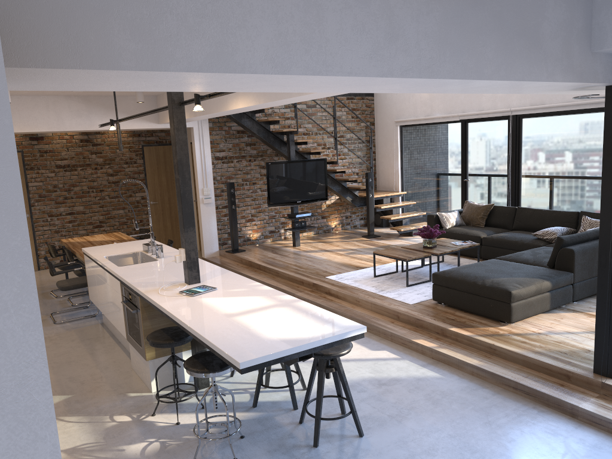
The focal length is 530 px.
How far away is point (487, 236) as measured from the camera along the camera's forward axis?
7.52 meters

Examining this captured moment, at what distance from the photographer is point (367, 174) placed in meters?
9.67

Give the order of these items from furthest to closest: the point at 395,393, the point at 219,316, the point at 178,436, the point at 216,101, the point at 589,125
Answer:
the point at 589,125 > the point at 216,101 > the point at 395,393 > the point at 178,436 > the point at 219,316

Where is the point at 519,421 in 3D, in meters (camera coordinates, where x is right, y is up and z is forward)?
(1.48, -1.28, 3.68)

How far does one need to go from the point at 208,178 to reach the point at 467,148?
4506 mm

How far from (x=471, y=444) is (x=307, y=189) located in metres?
6.22

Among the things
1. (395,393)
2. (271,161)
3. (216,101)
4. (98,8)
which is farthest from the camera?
(271,161)

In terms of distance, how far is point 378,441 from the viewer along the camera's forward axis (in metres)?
3.53

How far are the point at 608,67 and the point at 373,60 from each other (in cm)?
191

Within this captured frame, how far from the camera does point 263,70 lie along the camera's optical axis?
207cm

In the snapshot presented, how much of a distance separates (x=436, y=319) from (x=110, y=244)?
4.22 metres

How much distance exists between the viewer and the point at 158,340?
382 centimetres

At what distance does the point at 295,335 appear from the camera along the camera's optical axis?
3.01m

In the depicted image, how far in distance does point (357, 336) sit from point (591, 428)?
1.82 m

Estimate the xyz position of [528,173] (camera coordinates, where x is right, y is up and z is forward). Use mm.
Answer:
(3461, 996, 8239)

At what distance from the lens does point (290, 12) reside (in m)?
2.10

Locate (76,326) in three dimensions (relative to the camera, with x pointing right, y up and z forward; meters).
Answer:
(-2.72, -1.05, 6.28)

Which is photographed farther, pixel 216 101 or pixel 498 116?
pixel 498 116

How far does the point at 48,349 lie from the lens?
18.2 ft

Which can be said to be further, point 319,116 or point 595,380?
point 319,116

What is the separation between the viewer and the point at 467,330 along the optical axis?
16.0 feet

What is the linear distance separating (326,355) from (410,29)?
2022 mm

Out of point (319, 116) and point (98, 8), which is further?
point (319, 116)
